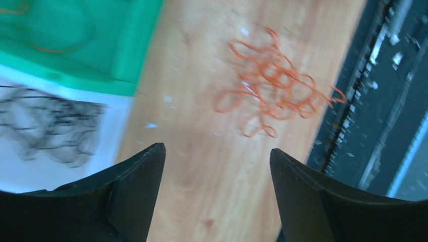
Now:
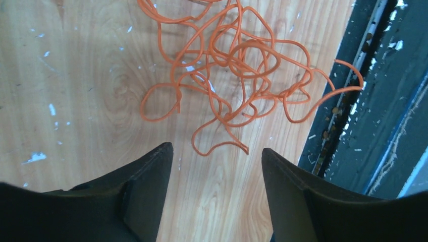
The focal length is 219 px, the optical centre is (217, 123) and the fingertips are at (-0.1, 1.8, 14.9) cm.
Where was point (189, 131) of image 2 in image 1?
[240, 123]
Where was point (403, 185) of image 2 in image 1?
[388, 188]
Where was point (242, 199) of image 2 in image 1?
[266, 179]
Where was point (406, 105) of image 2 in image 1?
[384, 126]
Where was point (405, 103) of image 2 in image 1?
[384, 125]
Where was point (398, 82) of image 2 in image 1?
[376, 109]
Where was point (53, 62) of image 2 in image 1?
[176, 73]
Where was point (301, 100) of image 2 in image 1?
[310, 112]
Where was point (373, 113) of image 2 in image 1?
[361, 129]
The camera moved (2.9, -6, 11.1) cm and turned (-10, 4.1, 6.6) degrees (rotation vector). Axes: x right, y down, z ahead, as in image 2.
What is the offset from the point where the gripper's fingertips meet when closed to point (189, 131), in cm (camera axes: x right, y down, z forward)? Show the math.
In image 1: (240, 123)
Lens distortion: small
Without the rotation = (240, 123) rotated by (10, -4.1, -6.6) degrees = (222, 83)
Parallax in y = 83 - 131 = -48 px
Pixels from centre = 83 - 123 = -40 px
Depth = (focal length · move down - pixels from centre · move ahead) / parallax = (219 · (-6) - (-40) · 11.1) / (-48) = (-1314 - (-444)) / (-48) = -870 / (-48) = 18.1 cm
Right of the camera = (x - centre x) · depth / focal length = (189 - 217) · 18.1 / 219 = -2.3 cm
Down from the camera = (y - centre y) · depth / focal length = (131 - 123) · 18.1 / 219 = 0.7 cm
From the fingertips = (right, down, depth) - fingertips = (-2.3, 0.7, 18.1) - (-0.1, 1.8, 14.9) = (-2.2, -1.1, 3.2) cm
Would closing now pinch that exact spot? no
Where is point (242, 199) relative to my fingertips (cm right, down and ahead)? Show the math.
In image 1: (266, 179)
Lens distortion: small
Without the rotation = (266, 179) rotated by (10, -4.1, -6.6) degrees = (252, 134)
Parallax in y = 134 - 199 = -65 px
Pixels from centre = 134 - 123 = 11 px
Depth = (focal length · move down - pixels from centre · move ahead) / parallax = (219 · (-6) - 11 · 11.1) / (-65) = (-1314 - 122.1) / (-65) = -1436.1 / (-65) = 22.1 cm
Right of the camera = (x - centre x) · depth / focal length = (242 - 217) · 22.1 / 219 = 2.5 cm
Down from the camera = (y - centre y) · depth / focal length = (199 - 123) · 22.1 / 219 = 7.7 cm
From the fingertips = (right, down, depth) - fingertips = (2.5, 7.7, 22.1) - (-0.1, 1.8, 14.9) = (2.6, 5.9, 7.2) cm
Would closing now pinch that exact spot? no
